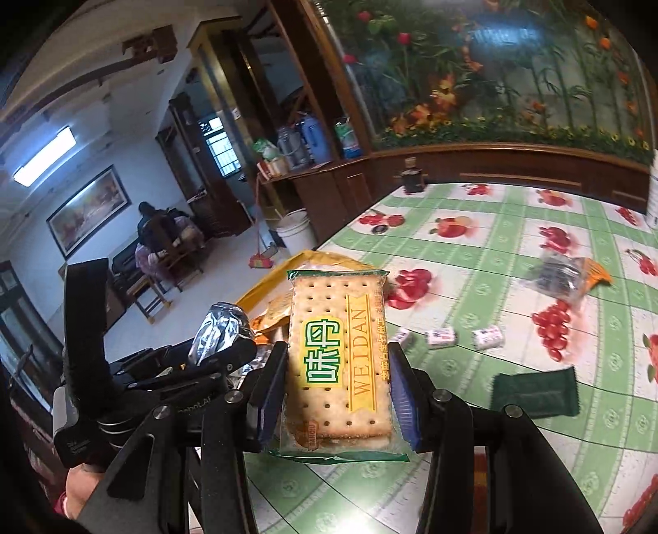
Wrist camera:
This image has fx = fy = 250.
Which is nearer to the camera, would you say: point (361, 386) or point (344, 245)?
Point (361, 386)

Check which of point (220, 269) and point (394, 91) is farther from the camera.
Point (220, 269)

Which sits closer to the camera, point (455, 161) or point (288, 222), in this frame?
Point (455, 161)

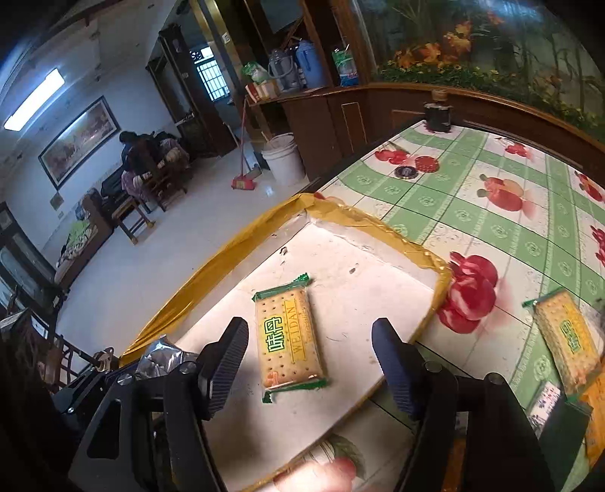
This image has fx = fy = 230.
Which is nearer to the camera, would you say: point (366, 413) or point (180, 85)?
Point (366, 413)

Check which of point (165, 92) and point (420, 271) is farther from the camera.
Point (165, 92)

Which sits closer to the camera, point (419, 98) or point (141, 218), in this frame?
Point (419, 98)

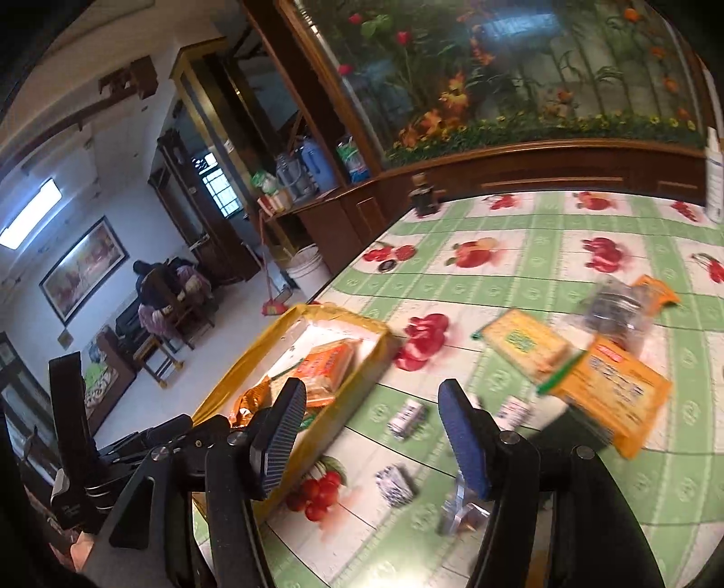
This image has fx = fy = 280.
Which is nearer to the camera, would you say: point (176, 323) or point (301, 464)?
Point (301, 464)

Check which of point (470, 98) and point (557, 332) is farther from the camera.
Point (470, 98)

Which sits closer to the camera, point (259, 233) or point (531, 390), in this frame?
Point (531, 390)

